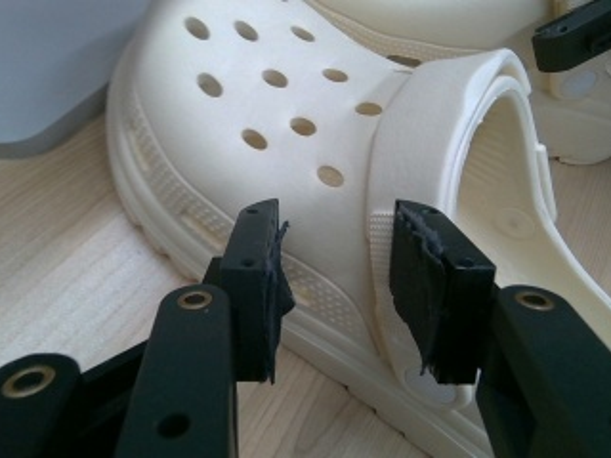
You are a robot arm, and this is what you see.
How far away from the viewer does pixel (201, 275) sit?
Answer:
Looks like 0.153 m.
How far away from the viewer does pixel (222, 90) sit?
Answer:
Looks like 0.134 m.
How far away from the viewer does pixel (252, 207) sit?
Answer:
Looks like 0.107 m.
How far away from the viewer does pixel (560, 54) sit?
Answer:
Looks like 0.180 m.
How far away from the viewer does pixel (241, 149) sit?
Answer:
Looks like 0.126 m.
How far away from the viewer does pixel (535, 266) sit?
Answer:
Looks like 0.174 m.
